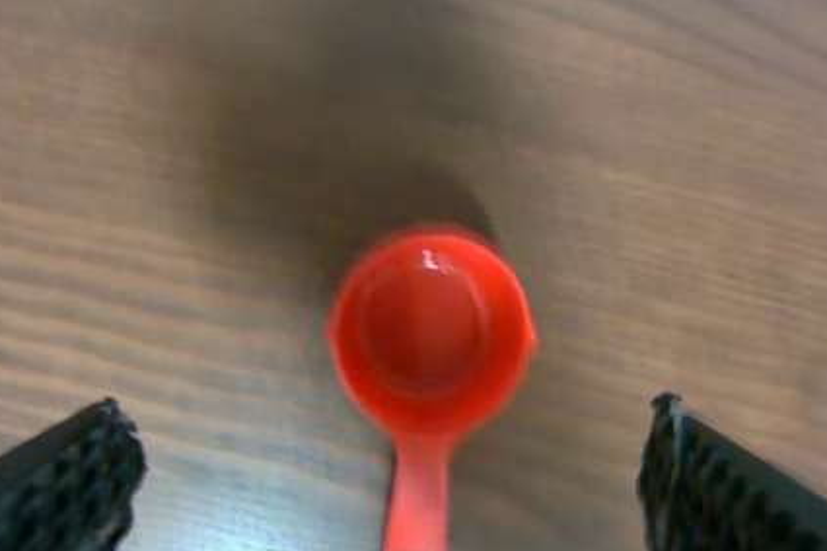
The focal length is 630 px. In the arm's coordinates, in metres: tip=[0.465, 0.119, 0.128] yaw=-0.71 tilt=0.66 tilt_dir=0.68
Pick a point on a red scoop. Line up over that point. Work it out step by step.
Red scoop: pixel (432, 330)
Where the gripper would land: (346, 393)
Error right in the picture ≈ 0.031 m
Error up in the picture ≈ 0.021 m
Picture right, in the arm's axes = (cos(yaw), sin(yaw)) = (cos(-0.71), sin(-0.71)) = (0.758, -0.652)
Picture up, in the arm's axes = (-sin(yaw), cos(yaw)) = (0.652, 0.758)
Move = error right · picture right + error up · picture up = 0.031 · (0.758, -0.652) + 0.021 · (0.652, 0.758) = (0.037, -0.004) m
Goal = tip + move = (0.465, 0.119) + (0.037, -0.004) = (0.502, 0.115) m
Distance to move = √(0.037² + (-0.004)²) = 0.037 m
Lined up to begin with (within 0.02 m)? 0.037 ≥ 0.02, so no
